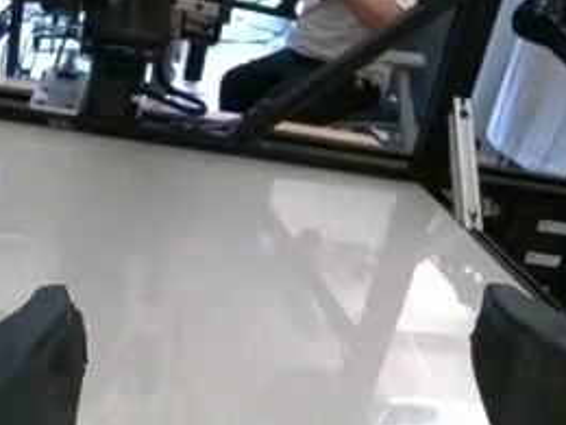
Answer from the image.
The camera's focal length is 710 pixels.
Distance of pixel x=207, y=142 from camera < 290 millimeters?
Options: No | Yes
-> No
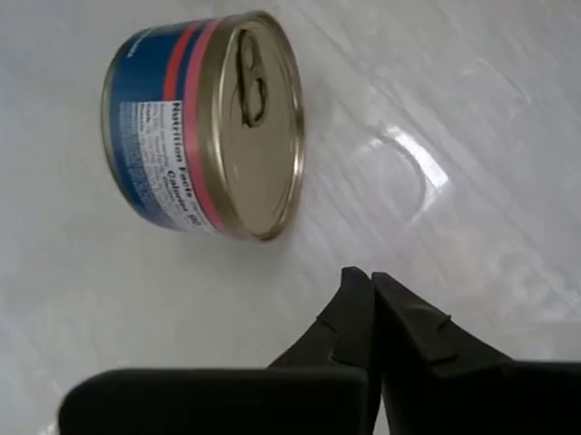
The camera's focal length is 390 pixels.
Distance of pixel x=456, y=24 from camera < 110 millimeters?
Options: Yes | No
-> No
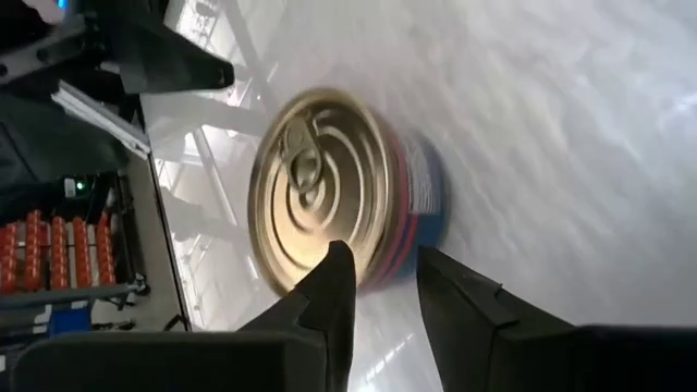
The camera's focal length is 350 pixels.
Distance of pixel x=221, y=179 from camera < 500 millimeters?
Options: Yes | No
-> Yes
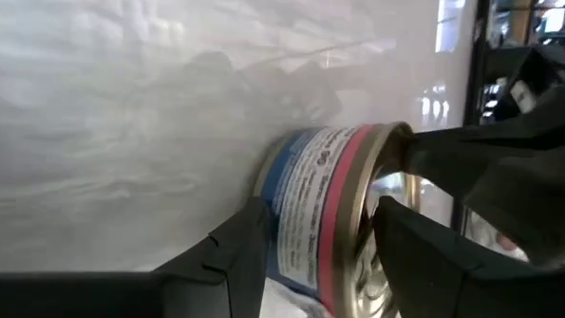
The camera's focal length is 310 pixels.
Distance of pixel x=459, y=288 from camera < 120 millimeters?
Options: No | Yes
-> Yes
